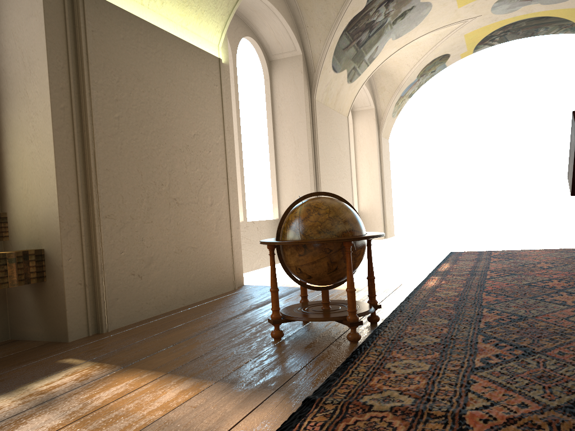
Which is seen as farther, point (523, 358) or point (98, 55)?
point (98, 55)

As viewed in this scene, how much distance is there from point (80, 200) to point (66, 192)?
0.65 ft

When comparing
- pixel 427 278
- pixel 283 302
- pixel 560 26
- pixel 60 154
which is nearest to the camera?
pixel 60 154

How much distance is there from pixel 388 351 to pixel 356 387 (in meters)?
0.89

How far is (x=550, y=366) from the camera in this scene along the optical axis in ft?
11.6

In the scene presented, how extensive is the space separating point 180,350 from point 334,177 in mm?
10063

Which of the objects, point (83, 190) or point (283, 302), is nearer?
point (83, 190)

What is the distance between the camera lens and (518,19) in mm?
17340

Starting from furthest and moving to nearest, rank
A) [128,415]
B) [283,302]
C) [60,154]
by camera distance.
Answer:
[283,302], [60,154], [128,415]

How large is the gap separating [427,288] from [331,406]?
4549 millimetres

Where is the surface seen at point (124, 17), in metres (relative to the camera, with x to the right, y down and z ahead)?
(-2.08, -2.66, 6.36)

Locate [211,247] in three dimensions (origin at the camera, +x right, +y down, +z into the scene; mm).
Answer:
(-1213, 359, 7995)

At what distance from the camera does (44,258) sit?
5.48 meters

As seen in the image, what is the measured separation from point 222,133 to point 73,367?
16.5 feet

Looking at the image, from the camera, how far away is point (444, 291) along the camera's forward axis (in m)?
6.91

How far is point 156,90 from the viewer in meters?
6.89

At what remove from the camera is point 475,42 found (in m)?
18.8

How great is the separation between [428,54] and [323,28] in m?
7.37

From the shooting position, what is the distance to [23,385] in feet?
13.1

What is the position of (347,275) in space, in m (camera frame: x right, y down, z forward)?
(0.55, 0.46, 4.60)

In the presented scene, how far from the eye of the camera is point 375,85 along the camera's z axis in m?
19.3

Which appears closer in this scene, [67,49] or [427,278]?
[67,49]

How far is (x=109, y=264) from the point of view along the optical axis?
19.4 ft
